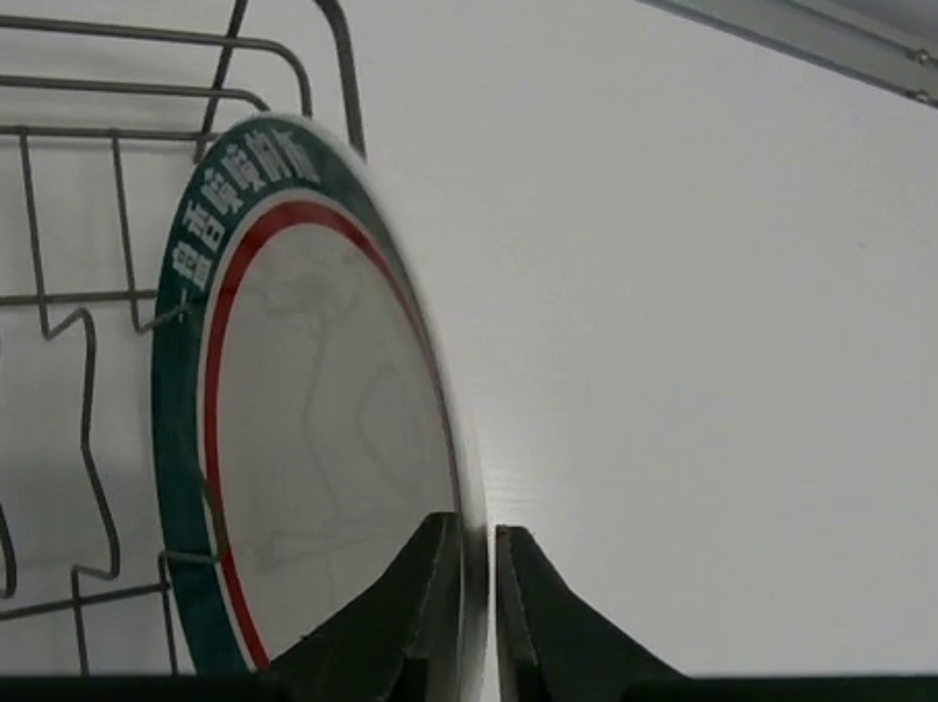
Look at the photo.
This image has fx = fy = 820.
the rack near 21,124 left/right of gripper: left
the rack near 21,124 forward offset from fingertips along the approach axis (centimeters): 20
